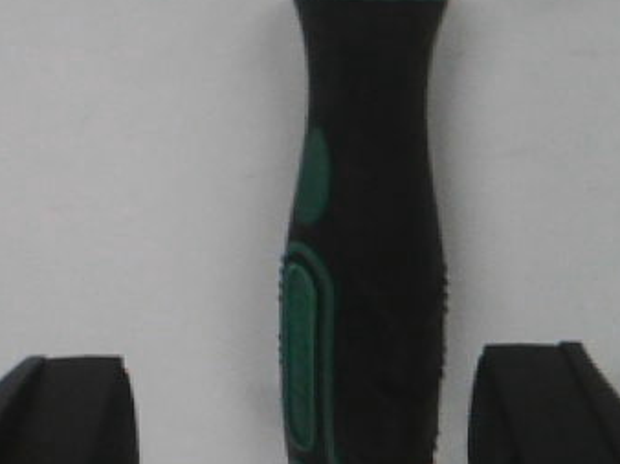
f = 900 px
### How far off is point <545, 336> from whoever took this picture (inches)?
7.3 in

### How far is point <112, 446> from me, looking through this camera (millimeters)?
101 mm

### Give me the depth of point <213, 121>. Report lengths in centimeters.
18.3 cm

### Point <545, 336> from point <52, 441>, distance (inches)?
4.7 in

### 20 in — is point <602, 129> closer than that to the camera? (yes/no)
yes

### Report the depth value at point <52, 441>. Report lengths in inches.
3.7 in

